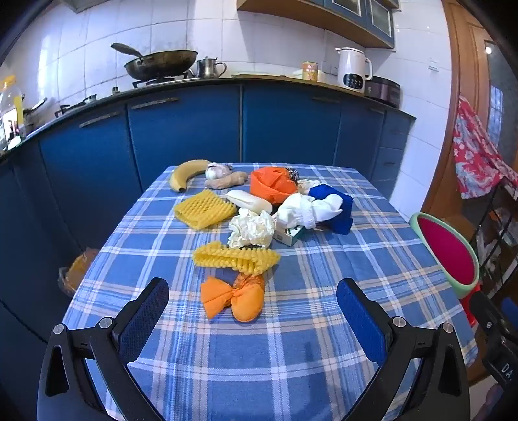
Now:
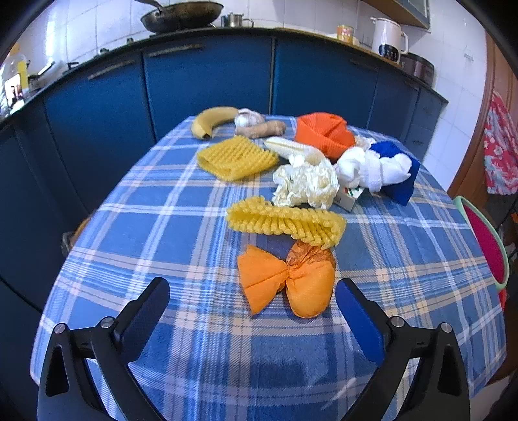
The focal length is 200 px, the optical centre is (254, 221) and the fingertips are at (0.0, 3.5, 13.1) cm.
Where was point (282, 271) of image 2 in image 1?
[227, 292]
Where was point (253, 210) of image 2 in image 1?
[209, 252]
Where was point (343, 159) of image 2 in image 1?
[282, 206]
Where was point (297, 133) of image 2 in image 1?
[251, 185]
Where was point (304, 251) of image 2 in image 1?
[243, 278]
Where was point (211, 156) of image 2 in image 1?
[184, 209]
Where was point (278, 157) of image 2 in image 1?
[235, 207]
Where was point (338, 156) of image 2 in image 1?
[281, 202]
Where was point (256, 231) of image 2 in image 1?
[211, 266]
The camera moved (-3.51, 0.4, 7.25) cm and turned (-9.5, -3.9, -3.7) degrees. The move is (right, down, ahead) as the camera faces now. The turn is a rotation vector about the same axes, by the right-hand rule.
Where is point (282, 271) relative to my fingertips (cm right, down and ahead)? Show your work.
Match in image 1: (227, 292)
Lens distortion: small
Corrected for the turn = (227, 292) rotated by (9.5, 3.9, 3.7) degrees = (238, 255)
Shift in x = 238 - 282 = -44 px
Pixels from centre = 238 - 254 = -16 px
Depth = (focal length * move right - pixels from centre * move ahead) / shift = (200 * (-3.51) - (-16) * 7.25) / (-44) = (-702 - (-116)) / (-44) = -586 / (-44) = 13.3 cm
Right of the camera = (x - centre x) * depth / focal length = (282 - 254) * 13.3 / 200 = 1.9 cm
Down from the camera = (y - centre y) * depth / focal length = (271 - 221) * 13.3 / 200 = 3.3 cm
Offset = (right, down, depth) - fingertips = (1.9, 3.3, 13.3) - (0.0, 3.5, 13.1) = (1.9, -0.2, 0.2) cm
Between the fingers? yes
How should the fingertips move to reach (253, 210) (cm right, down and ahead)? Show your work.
Match in image 1: (209, 252)
Lens distortion: too large to triangulate
Estimated depth ≈ 14.5 cm
Right of the camera = (x - centre x) * depth / focal length = (253 - 254) * 14.5 / 200 = -0.1 cm
Down from the camera = (y - centre y) * depth / focal length = (210 - 221) * 14.5 / 200 = -0.8 cm
Offset = (right, down, depth) - fingertips = (-0.1, -0.8, 14.5) - (0.0, 3.5, 13.1) = (-0.1, -4.3, 1.4) cm
Between the fingers? no
